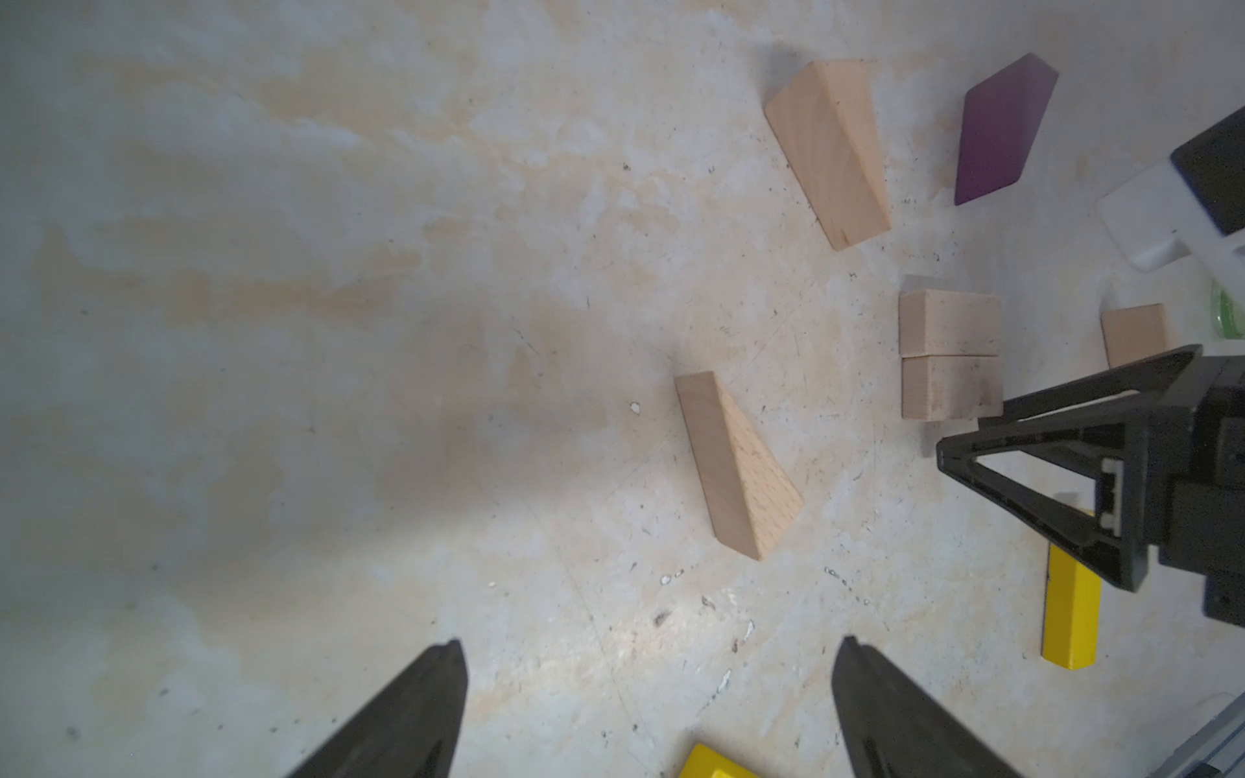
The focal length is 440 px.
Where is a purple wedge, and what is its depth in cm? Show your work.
Pixel: (1004, 131)
Opposite edges: (962, 117), (1032, 143)
Size in pixels = sqrt((1032 - 962)**2 + (143 - 117)**2) = 75 px
Real size ~ 3.7 cm
Depth = focal length * real size / size in pixels = 440 * 3.7 / 75 = 21.7 cm
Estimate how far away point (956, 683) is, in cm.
24.0
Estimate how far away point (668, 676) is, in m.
0.17
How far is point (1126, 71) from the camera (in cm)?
29.2
